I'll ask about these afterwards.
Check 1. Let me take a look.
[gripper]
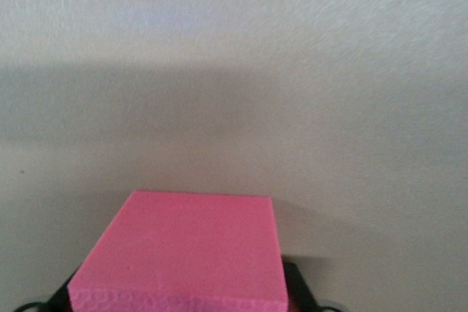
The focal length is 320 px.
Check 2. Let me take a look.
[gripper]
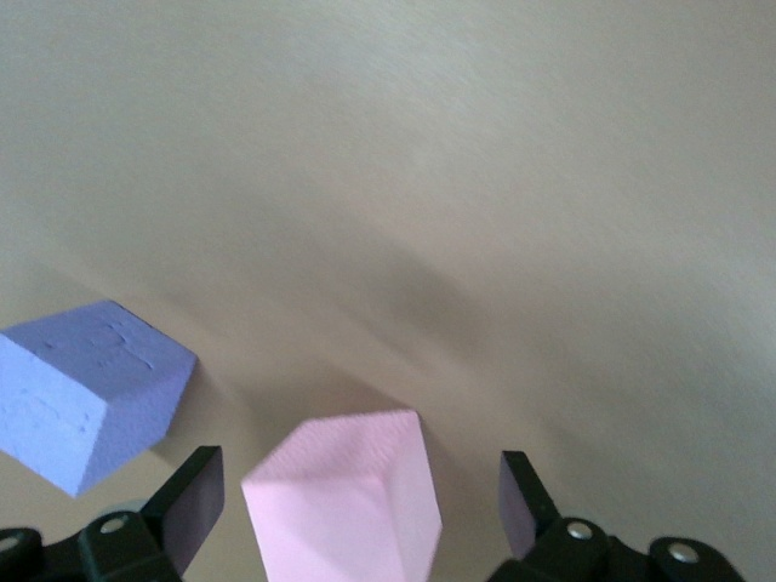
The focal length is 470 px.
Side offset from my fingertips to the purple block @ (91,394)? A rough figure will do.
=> 0.11 m left
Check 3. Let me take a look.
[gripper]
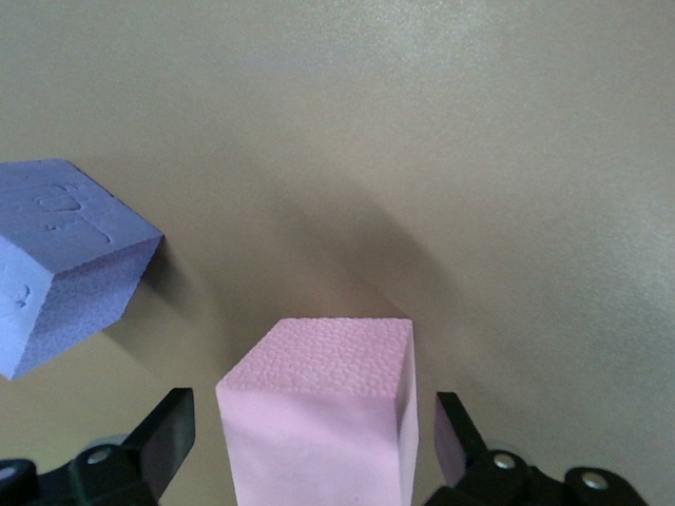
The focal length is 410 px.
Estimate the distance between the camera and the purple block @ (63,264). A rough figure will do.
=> 0.14 m
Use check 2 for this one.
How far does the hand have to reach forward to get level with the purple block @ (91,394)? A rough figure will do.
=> 0.03 m
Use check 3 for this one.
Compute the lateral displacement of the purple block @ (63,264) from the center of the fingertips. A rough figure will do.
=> 0.08 m left
